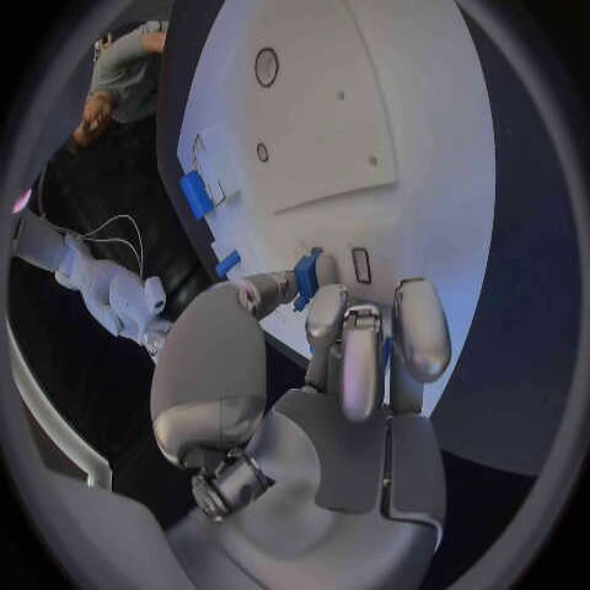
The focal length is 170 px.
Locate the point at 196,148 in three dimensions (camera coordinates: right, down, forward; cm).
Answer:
(-12.1, -14.1, 14.8)

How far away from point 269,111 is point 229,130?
0.189 ft

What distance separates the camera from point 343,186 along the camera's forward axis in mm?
87

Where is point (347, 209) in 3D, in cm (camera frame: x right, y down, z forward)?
(3.2, -4.5, 10.1)

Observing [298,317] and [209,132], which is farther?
[298,317]

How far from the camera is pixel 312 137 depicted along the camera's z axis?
0.265ft

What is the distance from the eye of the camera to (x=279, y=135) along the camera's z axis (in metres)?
0.093

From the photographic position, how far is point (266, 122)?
9.2 centimetres

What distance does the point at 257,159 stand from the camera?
116mm

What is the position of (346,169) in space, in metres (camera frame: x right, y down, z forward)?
(0.027, -0.056, 0.080)

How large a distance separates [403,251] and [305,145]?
3.12 inches

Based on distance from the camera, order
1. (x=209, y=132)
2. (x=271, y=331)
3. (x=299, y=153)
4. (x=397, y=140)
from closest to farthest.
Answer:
(x=397, y=140) < (x=299, y=153) < (x=209, y=132) < (x=271, y=331)

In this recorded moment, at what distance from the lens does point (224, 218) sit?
0.737 ft

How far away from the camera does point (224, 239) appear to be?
0.854ft

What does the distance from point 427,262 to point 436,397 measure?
0.421 ft

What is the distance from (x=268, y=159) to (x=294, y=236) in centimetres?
5.7

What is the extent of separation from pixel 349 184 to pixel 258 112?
0.260 ft

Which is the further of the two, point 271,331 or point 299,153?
point 271,331

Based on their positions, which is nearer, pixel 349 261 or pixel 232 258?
pixel 349 261

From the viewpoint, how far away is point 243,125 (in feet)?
0.344

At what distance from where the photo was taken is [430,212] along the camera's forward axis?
67 mm

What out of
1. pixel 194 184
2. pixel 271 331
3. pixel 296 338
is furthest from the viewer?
pixel 271 331

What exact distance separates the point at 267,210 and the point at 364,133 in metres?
0.108
